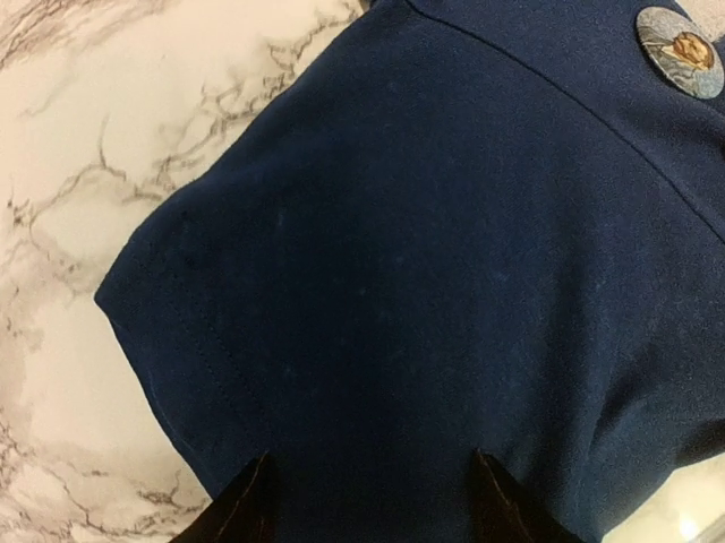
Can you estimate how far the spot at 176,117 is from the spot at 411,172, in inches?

2.9 inches

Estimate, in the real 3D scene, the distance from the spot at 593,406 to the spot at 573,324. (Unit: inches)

1.0 inches

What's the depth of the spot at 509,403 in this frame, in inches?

3.6 inches

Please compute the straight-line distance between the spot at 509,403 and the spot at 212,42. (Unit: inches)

5.6 inches

